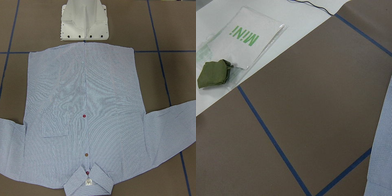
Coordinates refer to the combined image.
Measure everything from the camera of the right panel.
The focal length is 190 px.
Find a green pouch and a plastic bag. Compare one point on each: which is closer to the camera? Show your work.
Green pouch: pixel (215, 73), depth ≈ 72.6 cm
Plastic bag: pixel (248, 36), depth ≈ 83.3 cm
Compare the depths: 72.6 < 83.3
Closer: green pouch
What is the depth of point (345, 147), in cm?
45.4
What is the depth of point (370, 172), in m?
0.418
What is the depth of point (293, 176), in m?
0.450
